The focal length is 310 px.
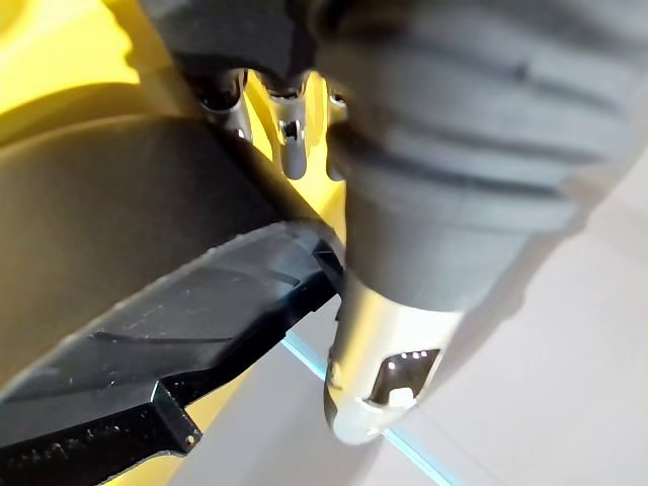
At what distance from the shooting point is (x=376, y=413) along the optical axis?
74 millimetres

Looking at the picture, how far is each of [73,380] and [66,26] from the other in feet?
0.471

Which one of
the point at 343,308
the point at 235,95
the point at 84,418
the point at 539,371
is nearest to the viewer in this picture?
the point at 343,308

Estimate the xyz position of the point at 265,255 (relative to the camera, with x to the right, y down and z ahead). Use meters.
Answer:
(-0.032, 0.002, 0.148)

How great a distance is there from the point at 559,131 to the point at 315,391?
66.6 centimetres

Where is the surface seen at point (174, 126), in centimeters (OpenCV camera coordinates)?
(-4.6, -3.6, 9.0)

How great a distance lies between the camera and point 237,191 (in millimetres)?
81

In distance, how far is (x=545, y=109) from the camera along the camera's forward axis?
0.039m

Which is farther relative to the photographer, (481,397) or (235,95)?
(481,397)

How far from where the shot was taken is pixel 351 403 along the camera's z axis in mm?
72

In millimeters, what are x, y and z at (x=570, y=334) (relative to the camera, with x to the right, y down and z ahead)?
(450, 158, 577)

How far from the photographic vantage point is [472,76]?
37 mm

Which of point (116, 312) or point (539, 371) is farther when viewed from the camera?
point (539, 371)

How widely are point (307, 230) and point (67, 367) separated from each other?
4.70 inches

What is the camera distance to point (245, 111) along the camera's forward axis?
0.357 ft

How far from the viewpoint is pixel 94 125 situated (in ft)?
0.286

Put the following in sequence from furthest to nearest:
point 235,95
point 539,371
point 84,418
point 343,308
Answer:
point 539,371
point 84,418
point 235,95
point 343,308

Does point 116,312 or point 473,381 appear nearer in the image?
point 116,312

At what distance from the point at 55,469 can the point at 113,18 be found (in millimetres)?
196

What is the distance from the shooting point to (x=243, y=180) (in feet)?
0.275

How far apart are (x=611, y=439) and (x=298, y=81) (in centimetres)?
79.3

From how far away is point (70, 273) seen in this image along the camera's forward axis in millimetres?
71

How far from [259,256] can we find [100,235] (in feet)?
0.251
